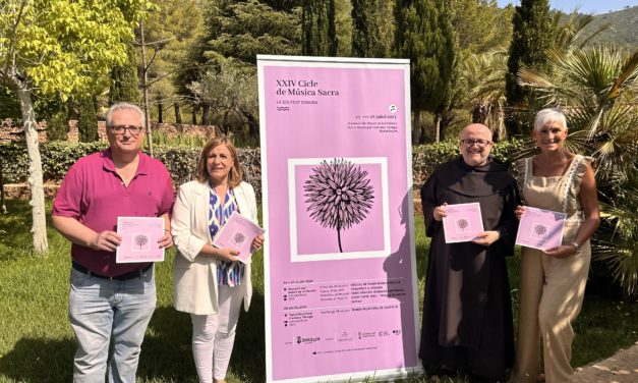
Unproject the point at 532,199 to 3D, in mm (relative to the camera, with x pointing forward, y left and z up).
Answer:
(3289, -1484, -53)

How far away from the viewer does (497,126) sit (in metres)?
19.2

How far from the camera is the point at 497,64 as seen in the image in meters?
23.1

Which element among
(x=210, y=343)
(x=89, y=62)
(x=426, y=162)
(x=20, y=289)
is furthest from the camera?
(x=426, y=162)

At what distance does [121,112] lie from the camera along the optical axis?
2.77 metres

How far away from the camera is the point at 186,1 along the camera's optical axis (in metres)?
35.2

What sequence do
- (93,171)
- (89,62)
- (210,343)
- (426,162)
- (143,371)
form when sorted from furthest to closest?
(426,162) > (89,62) > (143,371) > (210,343) > (93,171)

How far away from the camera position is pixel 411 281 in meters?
3.80

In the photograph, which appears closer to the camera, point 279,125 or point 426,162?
point 279,125

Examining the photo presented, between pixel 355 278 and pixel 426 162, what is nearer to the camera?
pixel 355 278

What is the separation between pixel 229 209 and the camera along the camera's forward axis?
3.21m

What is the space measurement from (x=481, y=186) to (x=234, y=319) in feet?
6.59

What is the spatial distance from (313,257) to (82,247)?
158 centimetres

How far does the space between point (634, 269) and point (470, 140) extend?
108 inches

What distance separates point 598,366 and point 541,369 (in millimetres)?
574

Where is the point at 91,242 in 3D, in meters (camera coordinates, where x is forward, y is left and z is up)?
(2.65, 1.27, -0.29)

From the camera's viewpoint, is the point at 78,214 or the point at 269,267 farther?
the point at 269,267

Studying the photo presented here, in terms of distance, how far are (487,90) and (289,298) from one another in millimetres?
18115

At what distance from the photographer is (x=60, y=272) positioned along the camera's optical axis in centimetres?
670

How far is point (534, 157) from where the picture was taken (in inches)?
134

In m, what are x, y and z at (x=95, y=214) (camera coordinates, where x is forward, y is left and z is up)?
(2.73, 1.29, -0.13)

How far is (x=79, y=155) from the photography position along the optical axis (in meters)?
13.8

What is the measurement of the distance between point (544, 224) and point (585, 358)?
86.4 inches
